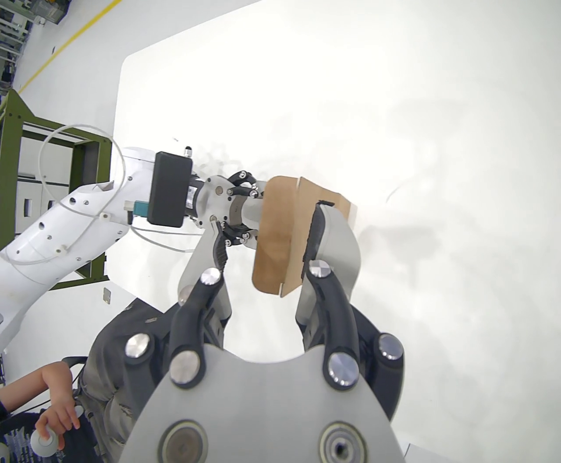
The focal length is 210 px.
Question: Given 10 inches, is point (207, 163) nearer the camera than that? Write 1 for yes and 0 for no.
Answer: 0

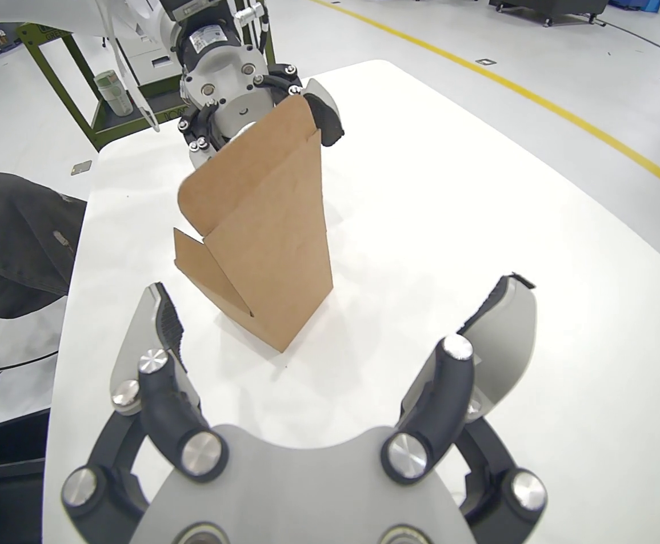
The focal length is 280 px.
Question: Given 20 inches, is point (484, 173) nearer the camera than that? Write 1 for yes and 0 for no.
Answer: 1

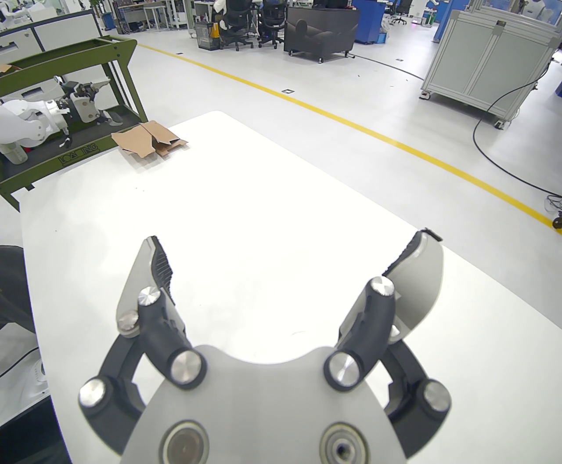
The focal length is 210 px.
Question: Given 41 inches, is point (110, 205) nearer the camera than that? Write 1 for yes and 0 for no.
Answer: 1

